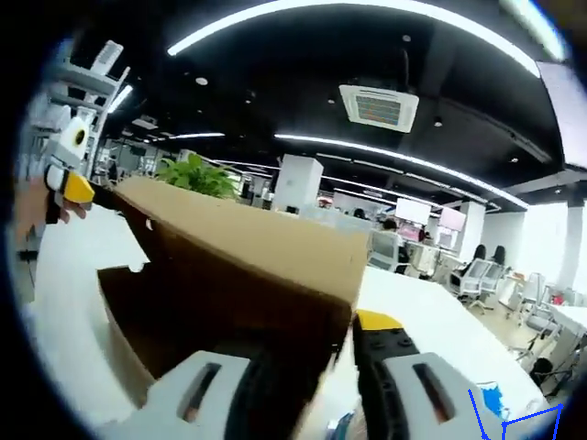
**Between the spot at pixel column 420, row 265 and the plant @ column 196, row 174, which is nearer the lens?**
The plant @ column 196, row 174.

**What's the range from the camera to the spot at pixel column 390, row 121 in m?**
2.26 m.

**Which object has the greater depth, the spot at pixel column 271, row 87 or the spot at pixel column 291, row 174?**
The spot at pixel column 291, row 174.

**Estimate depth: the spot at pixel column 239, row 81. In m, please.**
2.24 m.

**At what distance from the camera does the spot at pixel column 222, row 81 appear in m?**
2.23 m.

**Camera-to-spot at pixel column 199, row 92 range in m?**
2.51 m.

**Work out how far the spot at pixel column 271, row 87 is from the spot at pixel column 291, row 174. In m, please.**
3.16 m.

